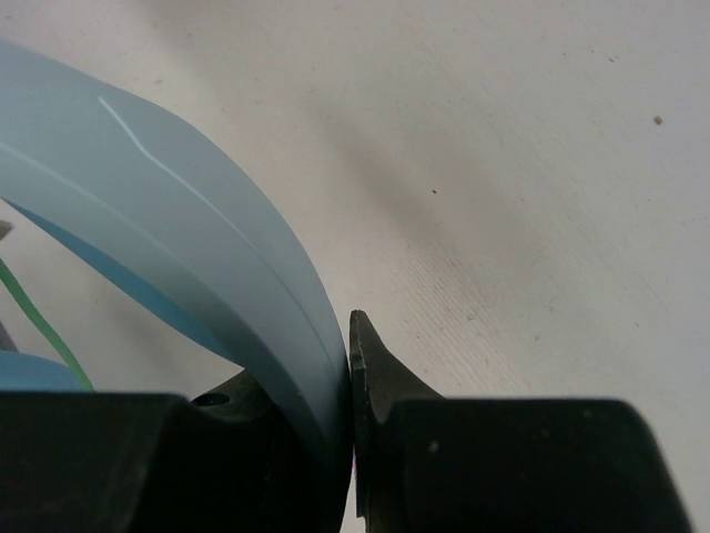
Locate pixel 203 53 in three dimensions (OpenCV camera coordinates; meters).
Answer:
(-0.118, -0.171, 0.336)

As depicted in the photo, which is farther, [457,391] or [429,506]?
[457,391]

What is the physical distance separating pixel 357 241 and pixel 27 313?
25.3cm

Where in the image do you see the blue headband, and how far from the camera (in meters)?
(166,222), 0.059 meters

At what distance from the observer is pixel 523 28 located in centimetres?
32.3

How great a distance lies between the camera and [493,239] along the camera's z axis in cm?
30.9

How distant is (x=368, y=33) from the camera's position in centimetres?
33.0

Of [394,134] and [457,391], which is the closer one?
[457,391]

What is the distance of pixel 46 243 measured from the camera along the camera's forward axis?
327mm

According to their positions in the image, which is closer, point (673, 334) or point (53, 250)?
point (673, 334)

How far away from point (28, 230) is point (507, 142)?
36.7cm

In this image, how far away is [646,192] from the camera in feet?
1.002

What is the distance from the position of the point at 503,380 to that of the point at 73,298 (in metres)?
0.318

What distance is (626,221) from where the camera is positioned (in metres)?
0.304

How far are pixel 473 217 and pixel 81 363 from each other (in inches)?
11.99

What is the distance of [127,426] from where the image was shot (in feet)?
0.106

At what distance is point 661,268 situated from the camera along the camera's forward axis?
0.983 ft

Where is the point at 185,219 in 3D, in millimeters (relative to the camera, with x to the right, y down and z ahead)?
(-24, -8, 61)
